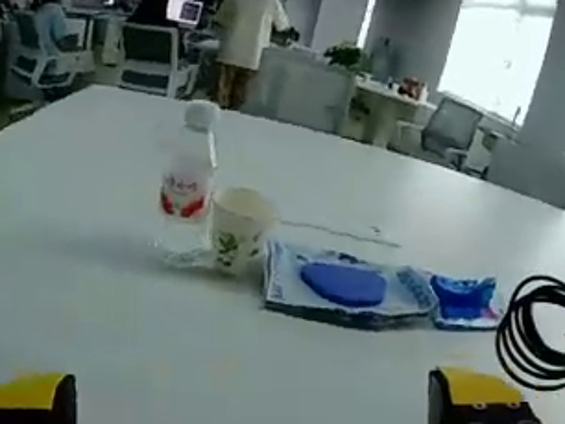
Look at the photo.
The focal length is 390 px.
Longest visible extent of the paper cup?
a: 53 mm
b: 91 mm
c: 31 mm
b
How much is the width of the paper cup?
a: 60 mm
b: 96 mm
a
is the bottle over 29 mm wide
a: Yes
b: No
a
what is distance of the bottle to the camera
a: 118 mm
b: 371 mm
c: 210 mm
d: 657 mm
b
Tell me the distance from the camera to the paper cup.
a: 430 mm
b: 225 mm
a
